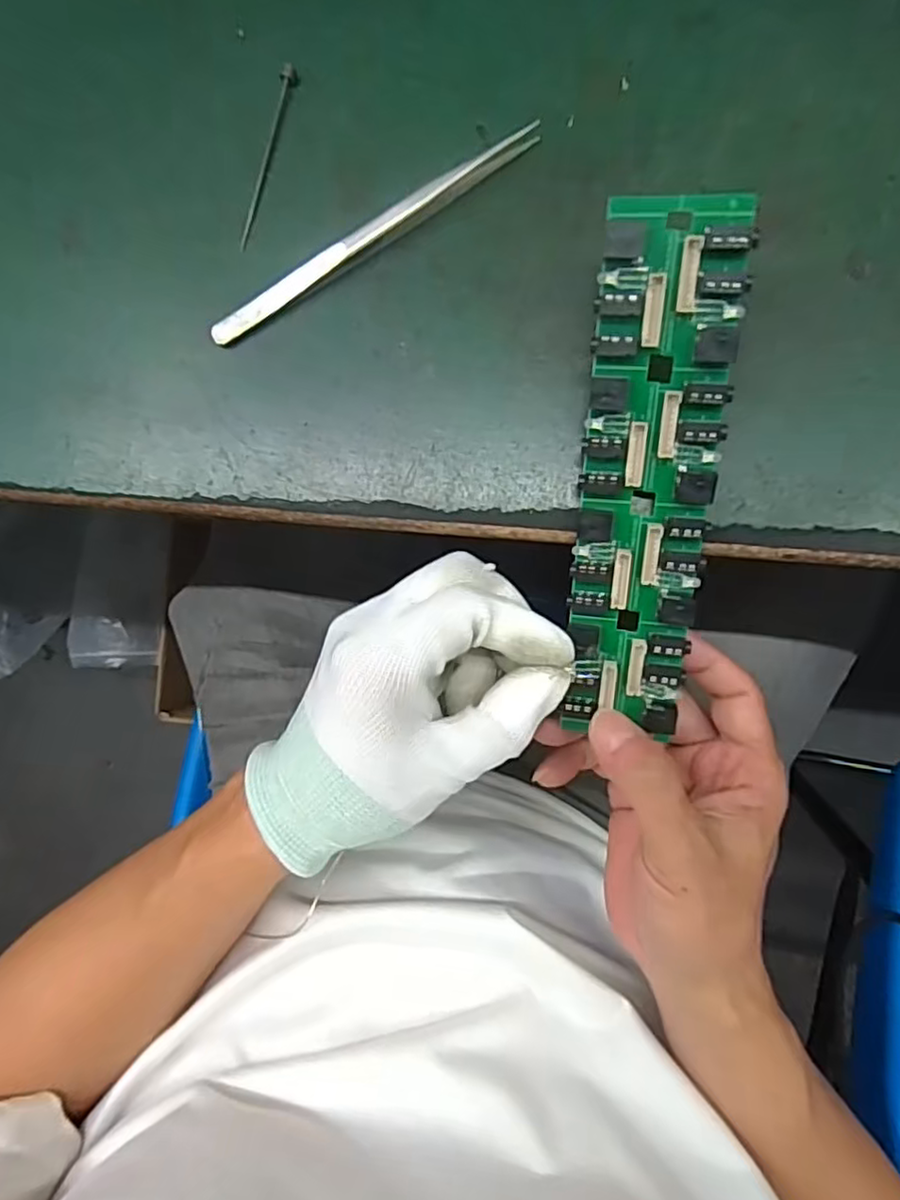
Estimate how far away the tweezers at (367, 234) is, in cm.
24.1
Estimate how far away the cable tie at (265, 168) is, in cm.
24.9
